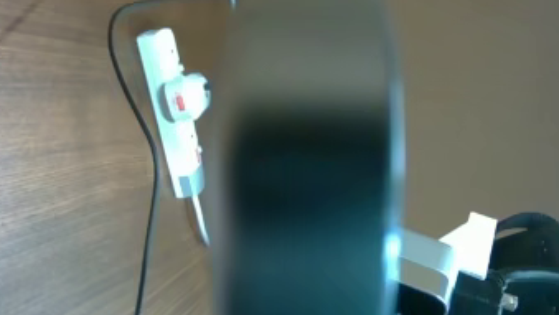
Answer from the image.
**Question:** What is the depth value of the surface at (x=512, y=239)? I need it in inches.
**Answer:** Approx. 10.3 in.

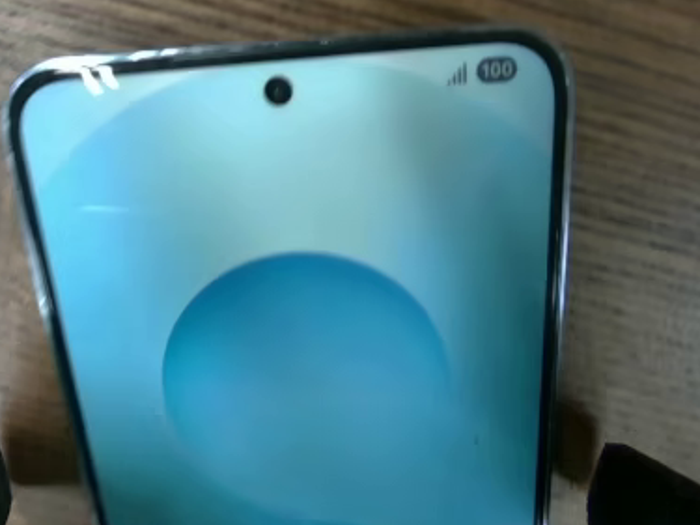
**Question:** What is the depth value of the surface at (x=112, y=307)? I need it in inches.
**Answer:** Approx. 3.3 in.

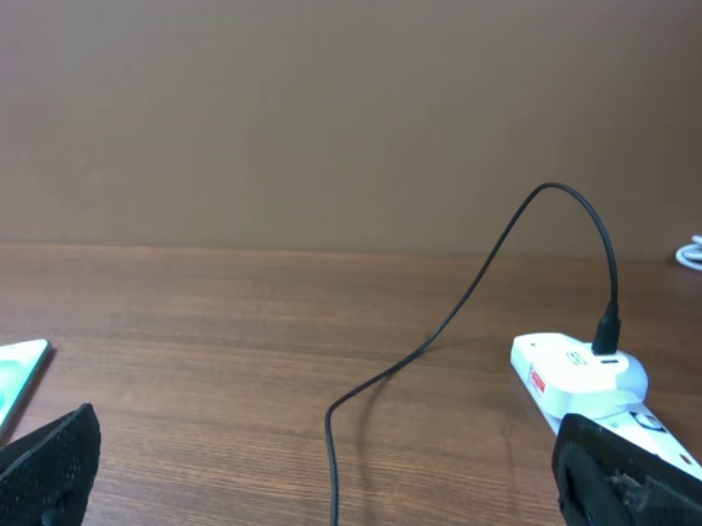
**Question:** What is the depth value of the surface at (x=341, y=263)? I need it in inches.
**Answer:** Approx. 23.7 in.

